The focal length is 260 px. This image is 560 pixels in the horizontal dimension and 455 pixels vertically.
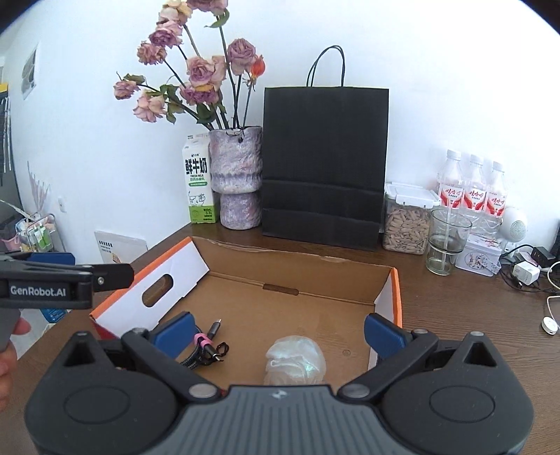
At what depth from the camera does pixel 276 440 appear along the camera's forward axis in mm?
41

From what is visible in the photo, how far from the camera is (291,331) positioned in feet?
1.096

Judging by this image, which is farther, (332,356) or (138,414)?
(332,356)

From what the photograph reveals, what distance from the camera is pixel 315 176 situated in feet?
1.653

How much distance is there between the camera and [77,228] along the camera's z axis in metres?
1.143

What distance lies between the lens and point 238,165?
540 mm

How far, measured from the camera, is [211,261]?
43.8 centimetres

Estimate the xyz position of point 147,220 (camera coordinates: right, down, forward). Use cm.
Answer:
(-50.5, -12.1, 88.8)

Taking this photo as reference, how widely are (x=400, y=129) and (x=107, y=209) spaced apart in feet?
3.717

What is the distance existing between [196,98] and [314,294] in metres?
0.417

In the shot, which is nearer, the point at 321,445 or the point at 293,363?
the point at 321,445

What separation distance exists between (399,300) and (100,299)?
1.561 ft

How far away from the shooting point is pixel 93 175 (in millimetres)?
898

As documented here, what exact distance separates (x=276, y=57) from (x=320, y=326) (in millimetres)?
589

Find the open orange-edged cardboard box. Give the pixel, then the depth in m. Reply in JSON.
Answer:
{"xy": [304, 280], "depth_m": 0.390}

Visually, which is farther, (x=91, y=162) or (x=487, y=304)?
(x=91, y=162)

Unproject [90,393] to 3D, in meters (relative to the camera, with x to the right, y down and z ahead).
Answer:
(-0.047, 0.035, 0.044)

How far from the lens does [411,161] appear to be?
51.1 centimetres
